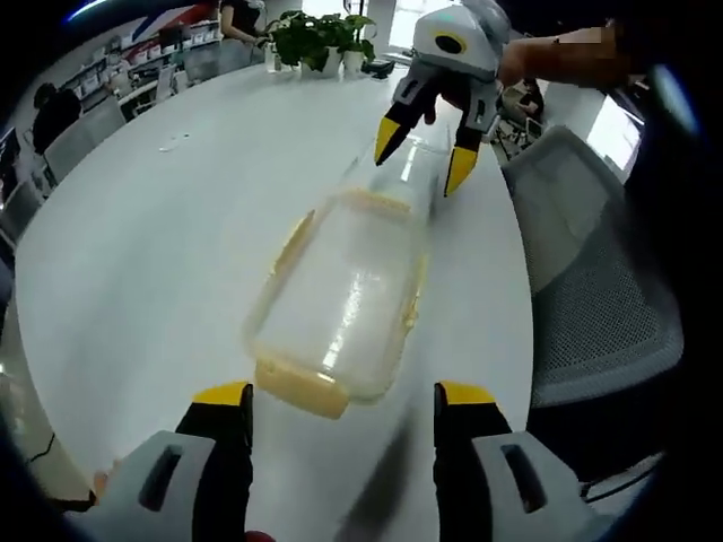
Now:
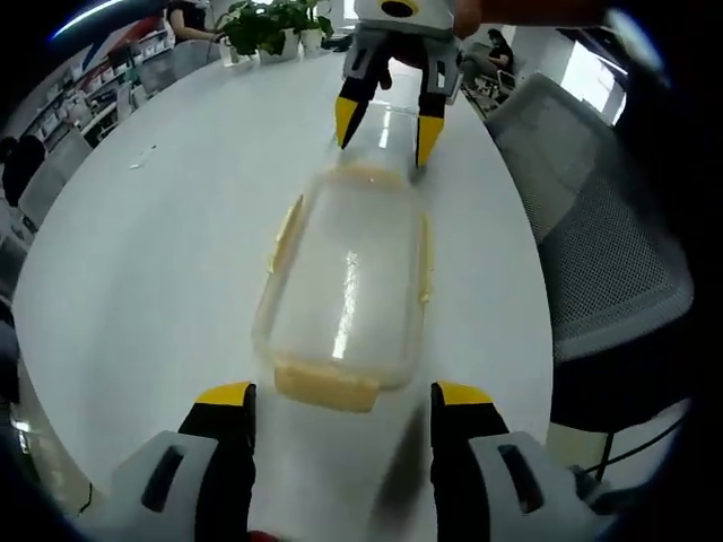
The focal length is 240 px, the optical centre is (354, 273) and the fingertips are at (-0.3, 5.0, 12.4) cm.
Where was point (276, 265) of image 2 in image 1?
[277, 269]
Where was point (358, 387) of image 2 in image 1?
[331, 394]
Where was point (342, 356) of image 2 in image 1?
[321, 362]
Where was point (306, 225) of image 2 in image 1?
[313, 237]
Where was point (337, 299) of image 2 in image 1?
[331, 311]
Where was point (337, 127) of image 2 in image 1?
[376, 145]
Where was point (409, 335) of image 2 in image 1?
[388, 354]
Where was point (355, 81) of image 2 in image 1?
[402, 106]
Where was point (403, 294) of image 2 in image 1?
[392, 315]
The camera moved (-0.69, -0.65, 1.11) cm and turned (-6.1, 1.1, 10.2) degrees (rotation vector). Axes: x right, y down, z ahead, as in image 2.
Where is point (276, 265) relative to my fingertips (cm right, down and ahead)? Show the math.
Match in image 1: (277, 269)
Lens distortion: small
Corrected for the turn = (277, 269) rotated by (6.1, -1.1, -10.2) degrees = (270, 258)
Parallax in y = 258 − 265 = -7 px, too small to triangulate
Depth by eye ≈ 17.5 cm
Right of the camera ≈ -5.9 cm
Down from the camera ≈ -0.6 cm
From the fingertips = (right, down, depth) − fingertips = (-5.9, -0.6, 17.5) − (-0.3, 5.0, 12.4) = (-5.6, -5.6, 5.1) cm
Would closing now pinch that exact spot? no
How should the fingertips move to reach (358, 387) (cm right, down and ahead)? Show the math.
Match in image 1: (331, 394)
Lens distortion: small
Corrected for the turn = (331, 394) rotated by (6.1, -1.1, -10.2) degrees = (346, 366)
Parallax in y = 366 − 387 = -21 px
Pixels from centre = 366 − 273 = 93 px
Depth = (focal length × move down − pixels from centre × move ahead) ÷ parallax = (240 × (-0.65) − 93 × 1.11) ÷ (-21) = (-156 − 103.23) ÷ (-21) = -259.23 ÷ (-21) = 12.3 cm
Right of the camera ≈ 0.2 cm
Down from the camera ≈ 6.4 cm
From the fingertips = (right, down, depth) − fingertips = (0.2, 6.4, 12.3) − (-0.3, 5.0, 12.4) = (0.5, 1.4, -0.1) cm
Would closing now pinch that exact spot? maybe
